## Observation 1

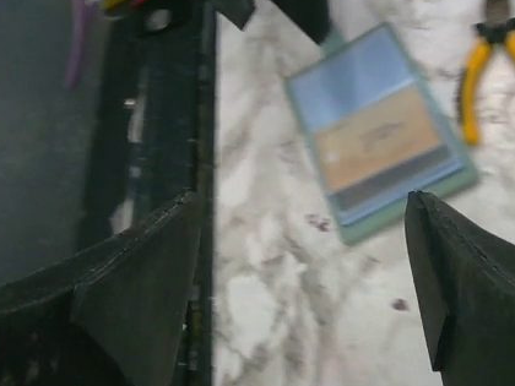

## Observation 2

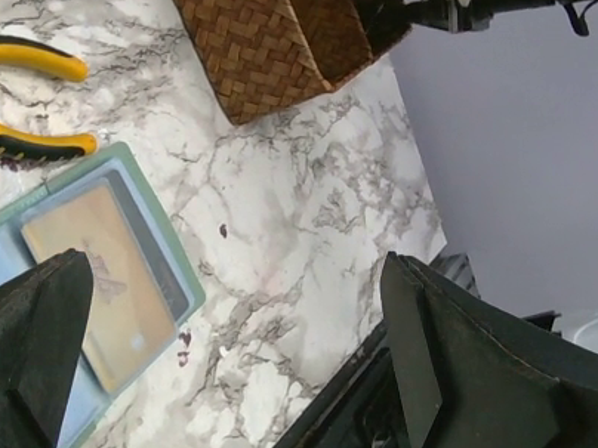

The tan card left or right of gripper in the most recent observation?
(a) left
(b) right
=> a
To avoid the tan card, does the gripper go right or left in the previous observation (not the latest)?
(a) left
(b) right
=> a
